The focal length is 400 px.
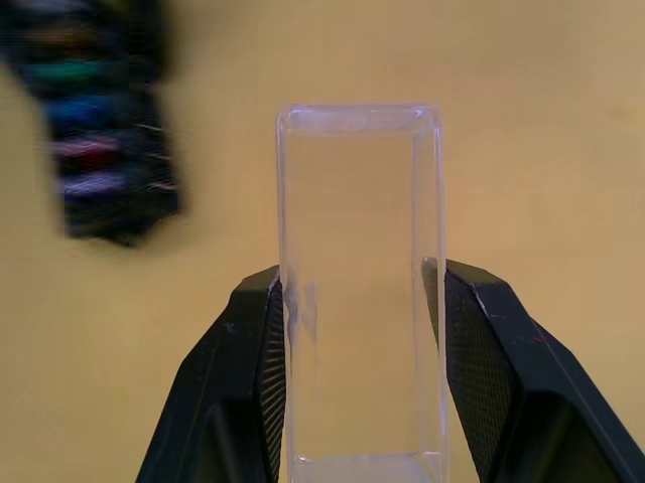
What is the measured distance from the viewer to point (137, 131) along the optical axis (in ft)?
0.52

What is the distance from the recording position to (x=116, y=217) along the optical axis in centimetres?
15.0

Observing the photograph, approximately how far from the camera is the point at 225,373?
0.203 ft

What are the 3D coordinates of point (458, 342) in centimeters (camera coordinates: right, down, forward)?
(2.7, 2.0, 7.8)

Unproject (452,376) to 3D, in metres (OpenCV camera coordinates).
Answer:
(0.027, 0.029, 0.083)

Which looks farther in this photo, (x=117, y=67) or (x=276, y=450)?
(x=117, y=67)

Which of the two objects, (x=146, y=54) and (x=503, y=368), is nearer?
(x=503, y=368)

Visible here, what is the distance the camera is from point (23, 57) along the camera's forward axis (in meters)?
0.16

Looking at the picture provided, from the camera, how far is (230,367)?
0.205ft

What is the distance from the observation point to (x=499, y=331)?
64mm

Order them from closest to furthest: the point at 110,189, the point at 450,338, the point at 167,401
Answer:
the point at 167,401
the point at 450,338
the point at 110,189

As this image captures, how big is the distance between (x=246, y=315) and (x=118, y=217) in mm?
104

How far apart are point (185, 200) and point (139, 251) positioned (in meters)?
0.03

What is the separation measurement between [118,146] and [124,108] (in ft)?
0.06

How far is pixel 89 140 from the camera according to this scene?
0.15 m

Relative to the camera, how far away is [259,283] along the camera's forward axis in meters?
0.08

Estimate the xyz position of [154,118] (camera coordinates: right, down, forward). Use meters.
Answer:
(-0.071, -0.052, 0.166)

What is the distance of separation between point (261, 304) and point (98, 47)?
0.15m

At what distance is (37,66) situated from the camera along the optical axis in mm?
158

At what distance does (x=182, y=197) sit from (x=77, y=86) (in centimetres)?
6.0

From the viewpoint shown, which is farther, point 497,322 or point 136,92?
point 136,92

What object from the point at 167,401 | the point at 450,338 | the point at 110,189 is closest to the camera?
the point at 167,401
